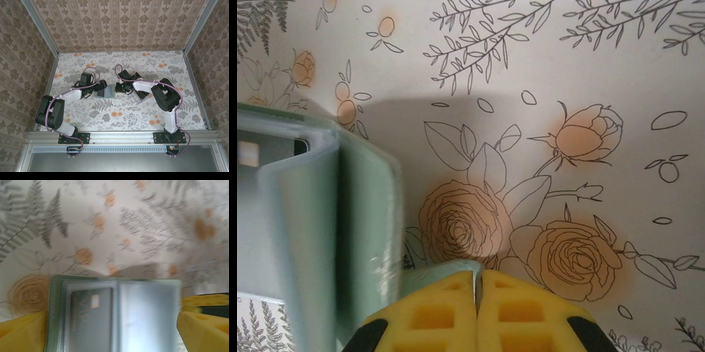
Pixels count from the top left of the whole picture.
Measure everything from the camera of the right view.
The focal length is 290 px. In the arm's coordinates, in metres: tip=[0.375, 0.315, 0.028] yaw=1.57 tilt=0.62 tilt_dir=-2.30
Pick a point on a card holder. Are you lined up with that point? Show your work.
Card holder: at (303, 242)
Spot straight below the gripper: (492, 272)
Gap right in the picture ≈ -0.043 m
Gap up in the picture ≈ 0.017 m
Picture right, in the arm's axes = (cos(yaw), sin(yaw)) = (cos(1.57), sin(1.57)) = (0.001, 1.000)
Picture up, in the arm's axes = (-sin(yaw), cos(yaw)) = (-1.000, 0.001)
Move = gap right · picture right + gap up · picture up = -0.043 · (0.001, 1.000) + 0.017 · (-1.000, 0.001) = (-0.017, -0.043) m
New position = tip + move = (0.375, 0.315) + (-0.017, -0.043) = (0.358, 0.272) m
Distance to move = √((-0.017)² + (-0.043)²) = 0.046 m
Lined up (within 0.02 m)? 0.046 ≥ 0.02, so no
